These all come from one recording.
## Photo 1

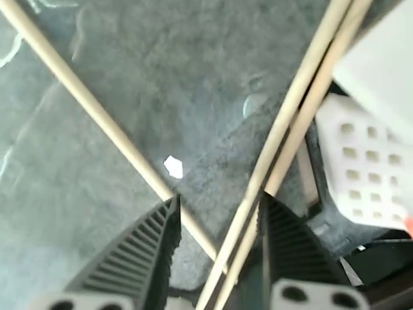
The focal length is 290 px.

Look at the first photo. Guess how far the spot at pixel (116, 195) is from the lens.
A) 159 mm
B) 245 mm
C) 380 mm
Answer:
A)
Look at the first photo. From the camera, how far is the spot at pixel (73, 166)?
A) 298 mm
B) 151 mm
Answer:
B)
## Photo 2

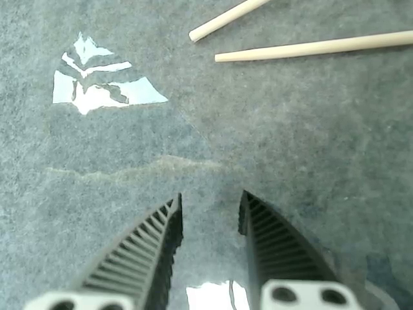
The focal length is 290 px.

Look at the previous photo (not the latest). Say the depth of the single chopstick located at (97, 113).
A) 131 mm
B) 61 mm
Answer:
A)
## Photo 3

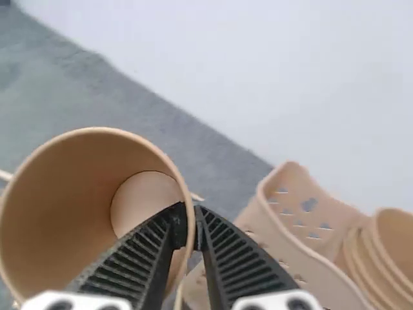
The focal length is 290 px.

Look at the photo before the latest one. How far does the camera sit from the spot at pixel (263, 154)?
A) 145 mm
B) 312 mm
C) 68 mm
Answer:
A)
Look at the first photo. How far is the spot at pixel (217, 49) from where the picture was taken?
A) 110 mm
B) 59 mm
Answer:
A)
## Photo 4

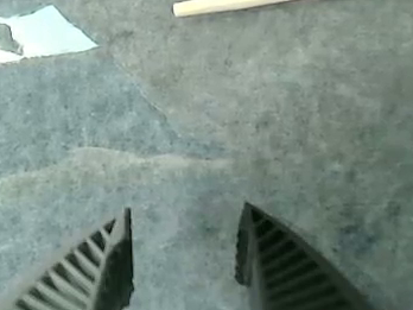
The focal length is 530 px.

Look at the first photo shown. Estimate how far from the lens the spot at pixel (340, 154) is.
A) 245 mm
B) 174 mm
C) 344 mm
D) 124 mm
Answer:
D)
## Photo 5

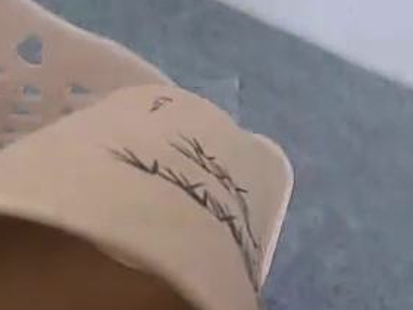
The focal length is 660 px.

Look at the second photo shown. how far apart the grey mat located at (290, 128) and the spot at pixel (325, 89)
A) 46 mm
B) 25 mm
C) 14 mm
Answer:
B)
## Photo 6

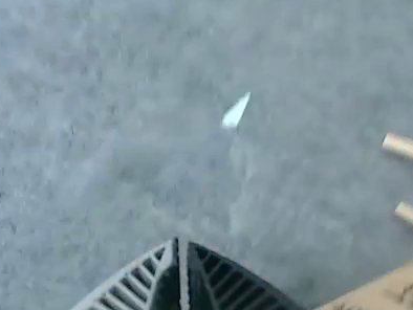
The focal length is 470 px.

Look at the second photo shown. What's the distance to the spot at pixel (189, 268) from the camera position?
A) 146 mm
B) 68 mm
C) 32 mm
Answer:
A)
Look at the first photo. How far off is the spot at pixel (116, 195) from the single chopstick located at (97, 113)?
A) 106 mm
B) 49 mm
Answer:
B)
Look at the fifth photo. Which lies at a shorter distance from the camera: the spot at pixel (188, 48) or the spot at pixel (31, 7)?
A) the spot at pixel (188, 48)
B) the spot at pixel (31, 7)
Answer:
B)
